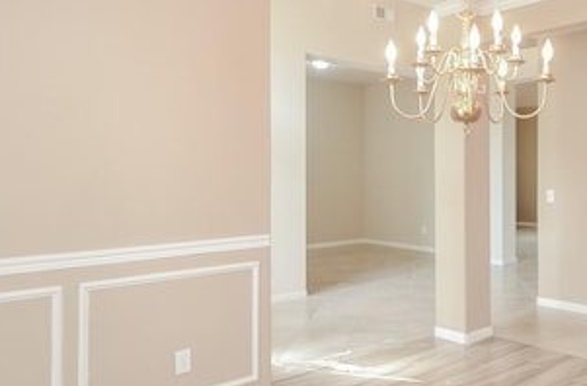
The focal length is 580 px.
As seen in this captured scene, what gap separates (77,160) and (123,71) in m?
0.52

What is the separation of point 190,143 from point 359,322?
2.81 meters

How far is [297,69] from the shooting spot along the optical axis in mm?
6231

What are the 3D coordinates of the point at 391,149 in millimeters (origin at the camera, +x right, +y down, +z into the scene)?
(1796, -797, 10286)

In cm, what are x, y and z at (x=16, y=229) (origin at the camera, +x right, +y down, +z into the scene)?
(-125, 16, 306)

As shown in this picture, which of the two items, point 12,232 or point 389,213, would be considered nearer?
point 12,232

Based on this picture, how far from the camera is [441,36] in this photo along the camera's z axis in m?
5.01

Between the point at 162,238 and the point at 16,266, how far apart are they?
2.22 feet

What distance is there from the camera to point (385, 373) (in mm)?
4128

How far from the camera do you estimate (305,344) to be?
4.96 metres

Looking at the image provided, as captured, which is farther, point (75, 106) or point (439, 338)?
point (439, 338)

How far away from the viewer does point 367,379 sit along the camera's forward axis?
404 centimetres

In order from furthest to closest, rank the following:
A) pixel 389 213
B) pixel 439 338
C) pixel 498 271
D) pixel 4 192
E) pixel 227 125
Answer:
pixel 389 213 → pixel 498 271 → pixel 439 338 → pixel 227 125 → pixel 4 192

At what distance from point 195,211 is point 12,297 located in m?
0.95

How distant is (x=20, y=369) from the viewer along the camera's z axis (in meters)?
3.08

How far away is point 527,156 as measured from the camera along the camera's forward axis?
42.5 feet

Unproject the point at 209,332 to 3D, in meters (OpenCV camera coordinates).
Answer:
(-0.45, 0.80, 3.58)

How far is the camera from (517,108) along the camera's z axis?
9957mm

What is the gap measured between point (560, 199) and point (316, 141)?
5.31 meters

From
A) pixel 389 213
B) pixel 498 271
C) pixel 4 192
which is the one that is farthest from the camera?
pixel 389 213

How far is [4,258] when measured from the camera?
9.97ft

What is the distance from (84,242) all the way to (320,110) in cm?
746

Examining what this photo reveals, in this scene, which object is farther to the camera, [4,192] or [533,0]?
[533,0]
